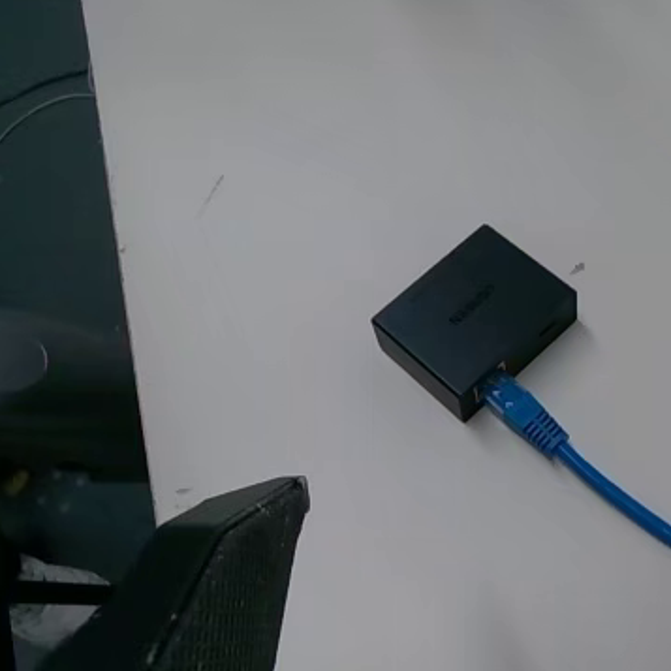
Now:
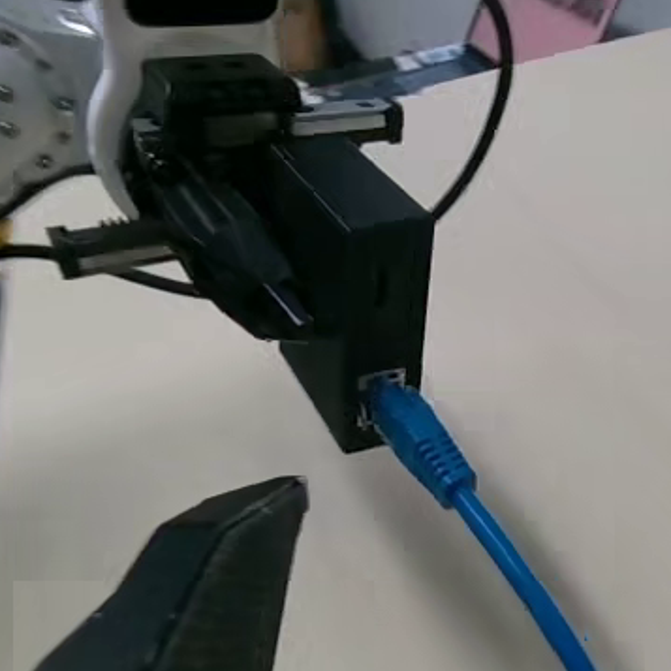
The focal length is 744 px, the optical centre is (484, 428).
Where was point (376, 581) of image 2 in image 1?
[485, 44]
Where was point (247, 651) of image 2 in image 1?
on the gripper
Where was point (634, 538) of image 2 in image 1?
out of view
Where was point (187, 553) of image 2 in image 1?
on the gripper
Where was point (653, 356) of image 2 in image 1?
out of view
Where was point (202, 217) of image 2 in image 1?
out of view
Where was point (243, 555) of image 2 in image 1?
on the gripper
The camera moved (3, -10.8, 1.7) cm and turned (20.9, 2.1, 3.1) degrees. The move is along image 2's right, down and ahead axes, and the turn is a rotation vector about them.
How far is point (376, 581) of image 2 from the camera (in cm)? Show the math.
In image 1: (485, 44)
Lens distortion: small
Without the rotation = (485, 44) rotated by (-20.9, -2.1, -3.1) degrees = (447, 345)
Parallax in y = 345 - 581 = -236 px
Pixels from centre = 345 - 428 = -83 px
Depth = (focal length · move down - pixels from centre · move ahead) / parallax = (744 · (-10.8) - (-83) · 1.7) / (-236) = (-8035.2 - (-141.1)) / (-236) = -7894.1 / (-236) = 33.4 cm
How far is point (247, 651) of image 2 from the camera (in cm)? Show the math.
In image 1: it moves with the camera, so can't triangulate
Depth by eye ≈ 7.7 cm
